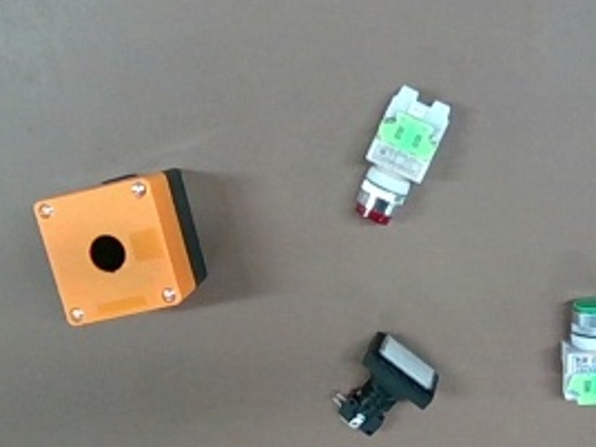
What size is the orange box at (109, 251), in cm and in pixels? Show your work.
Actual size ≈ 8.5 cm
Edges: (52, 267), (193, 229)
Apparent size = √((193 - 52)² + (267 - 229)²) = 146 px
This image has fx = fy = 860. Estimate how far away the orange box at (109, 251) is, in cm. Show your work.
Distance from the camera = focal length × actual size / apparent size = 860 × 8.5 / 146 = 50.1 cm
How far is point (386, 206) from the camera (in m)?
0.530
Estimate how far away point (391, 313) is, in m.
0.563
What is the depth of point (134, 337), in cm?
57.4
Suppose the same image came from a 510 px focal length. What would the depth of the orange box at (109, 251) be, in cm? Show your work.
Distance from the camera = focal length × actual size / apparent size = 510 × 8.5 / 146 = 29.7 cm
